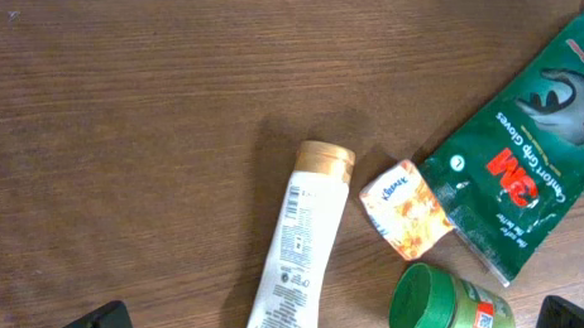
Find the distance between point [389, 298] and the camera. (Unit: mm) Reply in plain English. Point [389, 298] appears at a camera distance of 360 mm.
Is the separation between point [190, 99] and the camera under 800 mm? yes
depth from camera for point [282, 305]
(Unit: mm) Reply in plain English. Looking through the camera, point [282, 305] is about 314 mm away.
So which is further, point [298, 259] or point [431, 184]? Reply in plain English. Comparing how far point [298, 259] and point [431, 184] are from the camera, the farther is point [431, 184].
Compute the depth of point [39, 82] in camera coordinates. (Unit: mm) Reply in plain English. The camera sees point [39, 82] at a depth of 345 mm.
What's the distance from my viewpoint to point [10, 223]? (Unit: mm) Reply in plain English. The range from the camera to point [10, 223] is 329 mm.
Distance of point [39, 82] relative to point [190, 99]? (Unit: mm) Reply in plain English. Going straight from point [190, 99] to point [39, 82] covers 113 mm.
